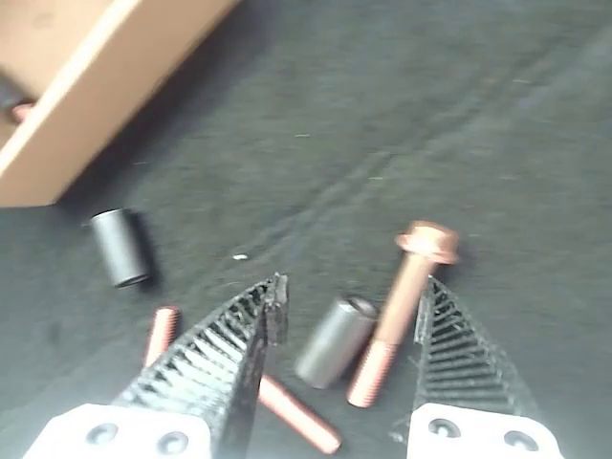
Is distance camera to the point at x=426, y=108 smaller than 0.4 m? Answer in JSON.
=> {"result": true}
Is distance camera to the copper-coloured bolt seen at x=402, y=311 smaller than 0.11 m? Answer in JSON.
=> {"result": false}
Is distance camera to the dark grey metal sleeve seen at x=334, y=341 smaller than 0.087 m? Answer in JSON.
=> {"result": false}
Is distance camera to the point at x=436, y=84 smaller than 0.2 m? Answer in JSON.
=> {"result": true}
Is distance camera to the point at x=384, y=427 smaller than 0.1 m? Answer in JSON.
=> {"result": false}
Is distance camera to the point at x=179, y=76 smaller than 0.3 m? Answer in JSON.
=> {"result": true}
